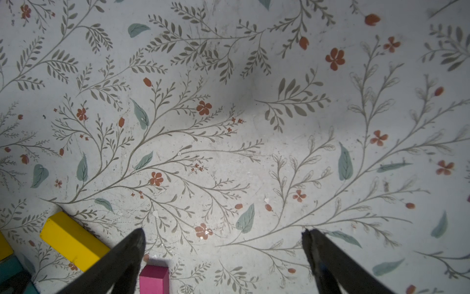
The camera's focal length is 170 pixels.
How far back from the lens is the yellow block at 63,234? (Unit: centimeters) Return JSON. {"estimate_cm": 18.5}
